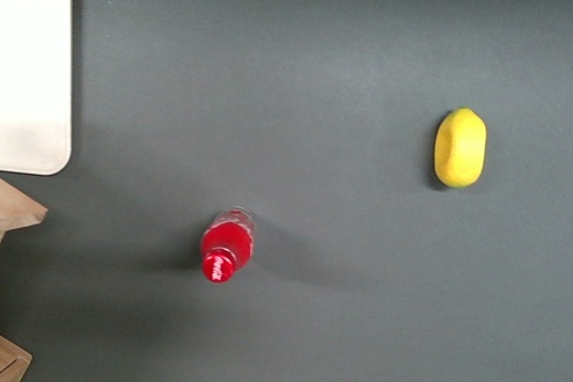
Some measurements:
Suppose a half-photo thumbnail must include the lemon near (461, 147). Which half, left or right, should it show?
right
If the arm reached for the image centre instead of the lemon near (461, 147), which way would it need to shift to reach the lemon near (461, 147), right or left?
right
